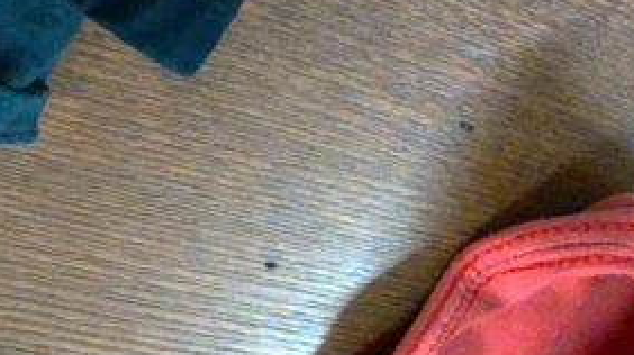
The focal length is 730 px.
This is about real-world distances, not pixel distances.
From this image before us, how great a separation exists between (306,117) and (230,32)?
0.081 feet

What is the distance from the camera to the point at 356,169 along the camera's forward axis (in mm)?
165

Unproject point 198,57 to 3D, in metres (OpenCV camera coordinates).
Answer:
(-0.017, -0.017, 0.102)

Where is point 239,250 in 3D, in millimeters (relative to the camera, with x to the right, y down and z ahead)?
(-18, 16, 163)

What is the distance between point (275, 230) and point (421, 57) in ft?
0.159

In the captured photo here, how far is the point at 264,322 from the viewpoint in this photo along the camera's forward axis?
0.172 m

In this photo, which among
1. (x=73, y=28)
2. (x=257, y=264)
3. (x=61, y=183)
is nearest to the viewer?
(x=73, y=28)

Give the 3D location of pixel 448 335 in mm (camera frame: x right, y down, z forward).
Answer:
(30, 38, 177)

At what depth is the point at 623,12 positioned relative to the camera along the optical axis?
17.2 centimetres

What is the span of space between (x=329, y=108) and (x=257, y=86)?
0.054 ft

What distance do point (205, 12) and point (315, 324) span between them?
0.322 feet

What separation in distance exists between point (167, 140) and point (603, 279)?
10.5cm

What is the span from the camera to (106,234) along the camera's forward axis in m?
0.152

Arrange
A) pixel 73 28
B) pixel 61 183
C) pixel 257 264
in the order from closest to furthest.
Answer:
pixel 73 28 < pixel 61 183 < pixel 257 264

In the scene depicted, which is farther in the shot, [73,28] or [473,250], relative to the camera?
[473,250]

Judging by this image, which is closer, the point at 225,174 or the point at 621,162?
the point at 225,174

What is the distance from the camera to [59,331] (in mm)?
157

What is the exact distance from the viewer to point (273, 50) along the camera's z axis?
5.90 inches

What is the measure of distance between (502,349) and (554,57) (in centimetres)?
7.0

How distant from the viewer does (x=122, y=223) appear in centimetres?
15.2

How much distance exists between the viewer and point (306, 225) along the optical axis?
16.6 cm

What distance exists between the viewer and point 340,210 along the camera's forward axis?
167mm

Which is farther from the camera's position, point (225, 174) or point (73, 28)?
point (225, 174)
